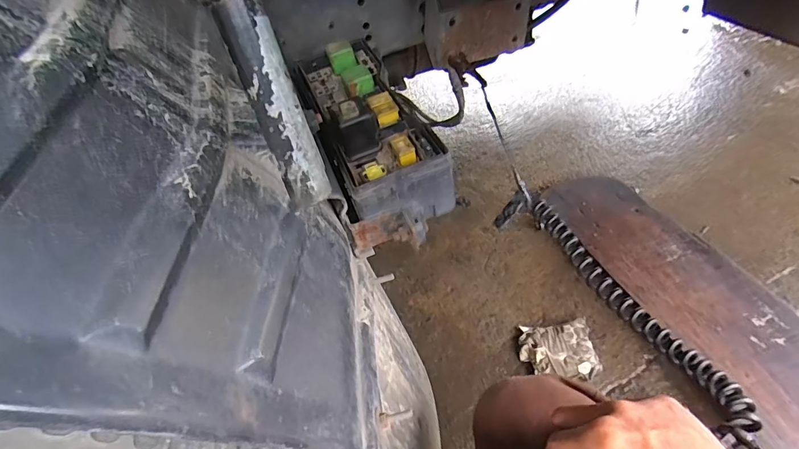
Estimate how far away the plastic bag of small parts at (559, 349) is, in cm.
80.8
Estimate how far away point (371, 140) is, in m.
0.39
